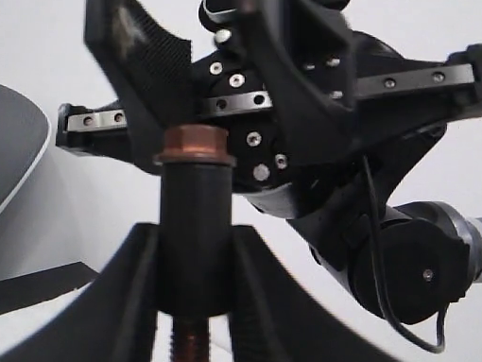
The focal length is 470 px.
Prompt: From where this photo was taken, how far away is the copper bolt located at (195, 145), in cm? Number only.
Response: 10.9

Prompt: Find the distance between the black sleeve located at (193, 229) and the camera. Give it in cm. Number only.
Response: 10.4

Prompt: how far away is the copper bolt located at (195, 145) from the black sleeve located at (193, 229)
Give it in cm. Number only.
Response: 1.9

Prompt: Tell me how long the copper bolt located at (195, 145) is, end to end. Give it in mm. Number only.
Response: 15

